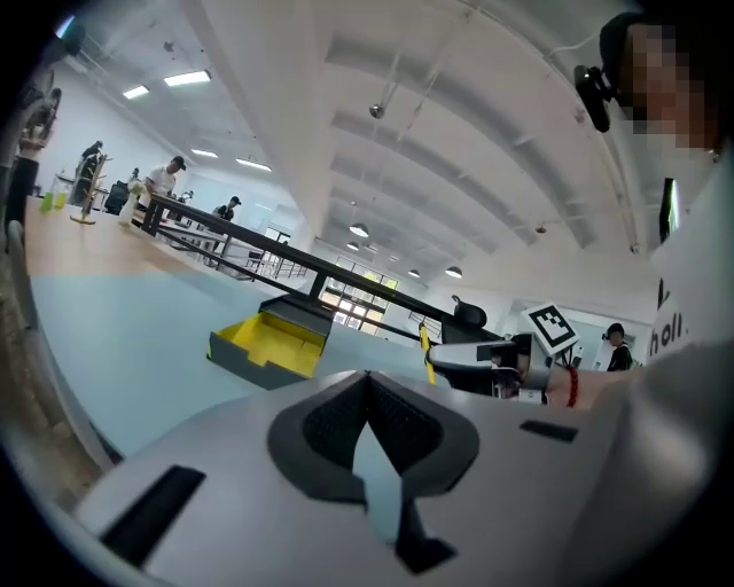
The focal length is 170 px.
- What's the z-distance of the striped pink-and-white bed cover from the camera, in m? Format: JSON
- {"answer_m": null}
